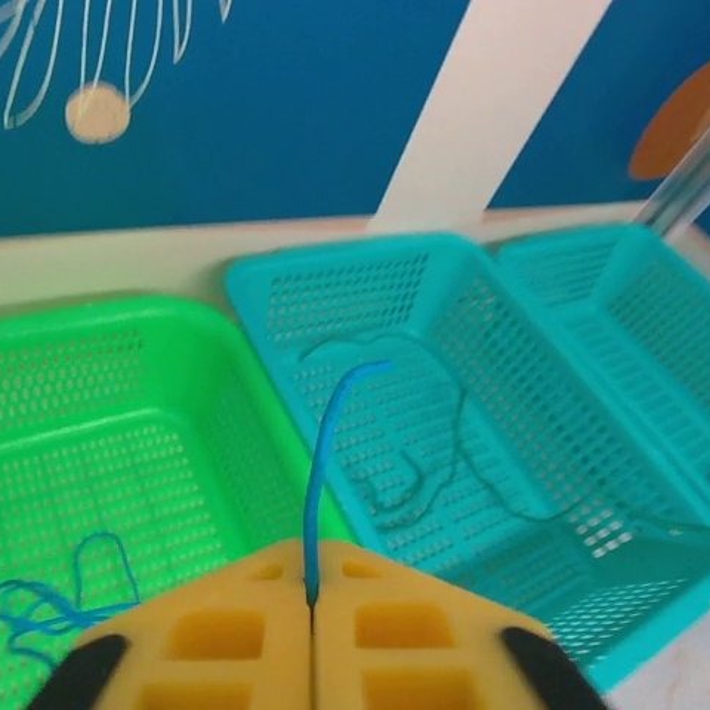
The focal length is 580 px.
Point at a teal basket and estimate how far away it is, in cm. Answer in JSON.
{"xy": [522, 509], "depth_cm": 49.1}
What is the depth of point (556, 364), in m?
0.49
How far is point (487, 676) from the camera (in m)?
0.06
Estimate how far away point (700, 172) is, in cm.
62.1
